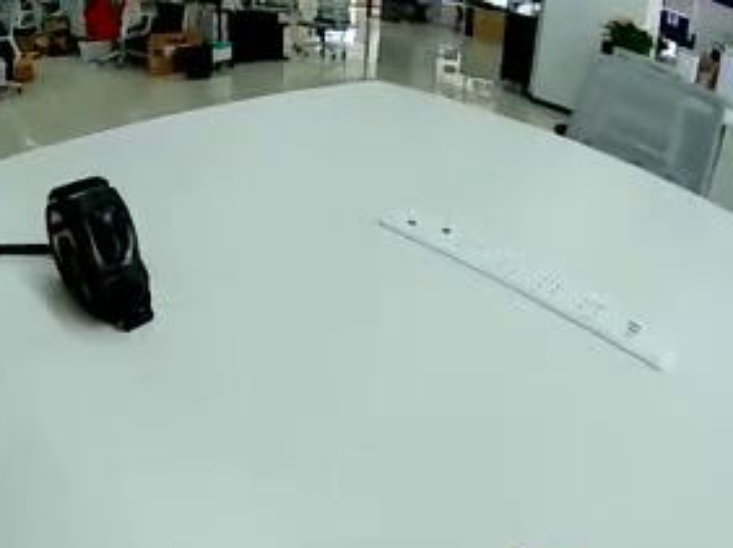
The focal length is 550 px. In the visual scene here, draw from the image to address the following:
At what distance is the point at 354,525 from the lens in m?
0.244

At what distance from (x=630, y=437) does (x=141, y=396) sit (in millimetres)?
311

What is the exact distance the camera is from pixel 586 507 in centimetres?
27.2

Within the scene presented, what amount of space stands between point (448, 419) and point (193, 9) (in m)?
5.161

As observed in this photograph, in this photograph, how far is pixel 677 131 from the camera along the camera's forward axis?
133.2cm

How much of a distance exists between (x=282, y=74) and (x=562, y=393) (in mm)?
4640

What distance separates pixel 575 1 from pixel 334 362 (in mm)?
5398

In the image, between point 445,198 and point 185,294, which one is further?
point 445,198

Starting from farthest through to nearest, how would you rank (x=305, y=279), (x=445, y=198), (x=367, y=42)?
1. (x=367, y=42)
2. (x=445, y=198)
3. (x=305, y=279)

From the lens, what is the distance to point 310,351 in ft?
1.155

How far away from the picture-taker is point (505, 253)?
0.513 metres

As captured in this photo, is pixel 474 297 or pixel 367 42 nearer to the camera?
pixel 474 297

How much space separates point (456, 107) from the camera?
3.404ft

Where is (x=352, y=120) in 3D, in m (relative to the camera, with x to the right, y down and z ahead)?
(-0.015, -0.241, 0.851)

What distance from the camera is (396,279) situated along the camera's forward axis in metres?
0.444

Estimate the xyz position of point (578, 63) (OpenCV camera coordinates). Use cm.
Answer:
(210.5, -196.1, 471.4)

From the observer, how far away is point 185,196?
0.534 metres
